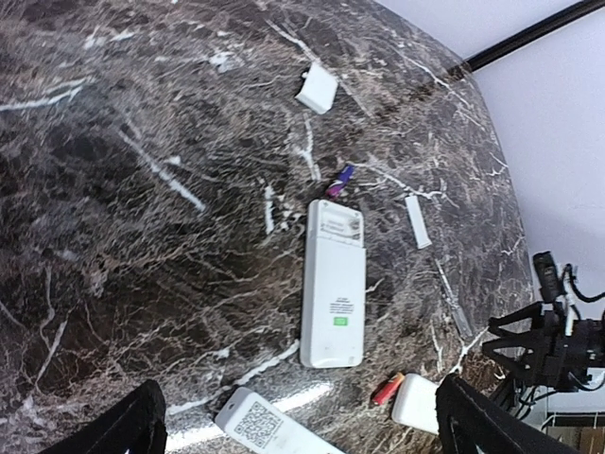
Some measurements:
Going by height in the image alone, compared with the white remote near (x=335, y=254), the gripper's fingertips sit lower.
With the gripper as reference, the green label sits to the right.
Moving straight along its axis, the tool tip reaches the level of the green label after 13 centimetres.
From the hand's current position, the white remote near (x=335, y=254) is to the right.
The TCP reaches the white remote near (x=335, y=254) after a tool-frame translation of 3 centimetres right, 4 centimetres down and 17 centimetres forward.
